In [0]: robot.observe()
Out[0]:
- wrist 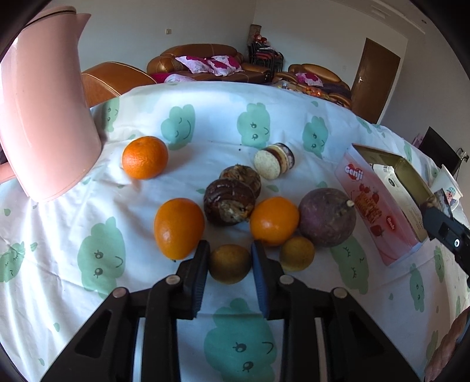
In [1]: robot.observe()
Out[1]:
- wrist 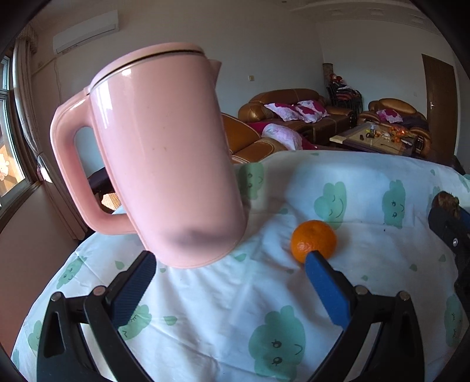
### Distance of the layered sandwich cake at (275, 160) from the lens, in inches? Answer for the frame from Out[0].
about 6.4 inches

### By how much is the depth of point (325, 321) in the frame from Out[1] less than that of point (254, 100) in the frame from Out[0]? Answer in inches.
3.8 inches

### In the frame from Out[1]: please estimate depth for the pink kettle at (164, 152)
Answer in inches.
about 4.9 inches

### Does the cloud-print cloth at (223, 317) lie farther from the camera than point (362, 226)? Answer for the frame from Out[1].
no

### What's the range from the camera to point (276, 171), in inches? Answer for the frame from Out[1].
about 9.2 inches

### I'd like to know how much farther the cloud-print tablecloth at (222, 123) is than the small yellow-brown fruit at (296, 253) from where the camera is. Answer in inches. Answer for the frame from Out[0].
about 3.8 inches

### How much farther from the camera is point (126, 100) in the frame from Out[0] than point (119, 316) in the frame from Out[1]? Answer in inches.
5.2 inches

